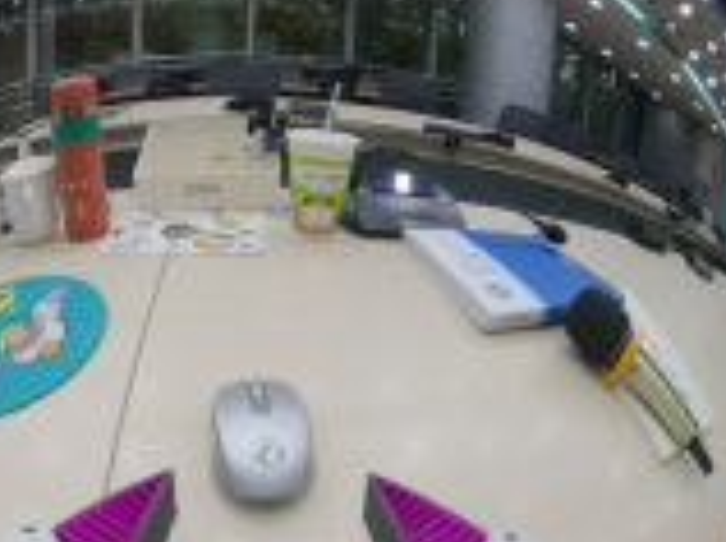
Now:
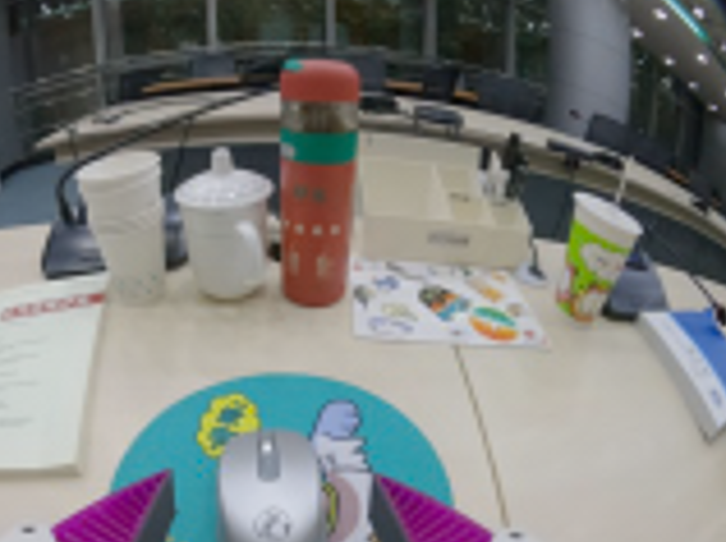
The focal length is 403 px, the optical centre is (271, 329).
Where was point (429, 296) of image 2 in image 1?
[169, 228]
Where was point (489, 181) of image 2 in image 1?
[253, 142]
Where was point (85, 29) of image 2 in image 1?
[21, 44]
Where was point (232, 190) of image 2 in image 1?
[26, 167]
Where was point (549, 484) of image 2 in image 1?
[194, 333]
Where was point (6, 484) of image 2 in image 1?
out of view
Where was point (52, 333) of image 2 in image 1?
out of view
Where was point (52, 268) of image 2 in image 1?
out of view
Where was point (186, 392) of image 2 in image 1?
out of view
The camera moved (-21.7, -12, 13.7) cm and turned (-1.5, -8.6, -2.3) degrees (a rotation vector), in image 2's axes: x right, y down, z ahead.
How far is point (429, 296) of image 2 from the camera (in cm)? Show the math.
In image 1: (169, 228)
Lens distortion: too large to triangulate
Depth ≈ 40.0 cm
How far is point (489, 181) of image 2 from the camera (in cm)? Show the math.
In image 1: (253, 142)
Lens distortion: too large to triangulate
Depth ≈ 44.7 cm
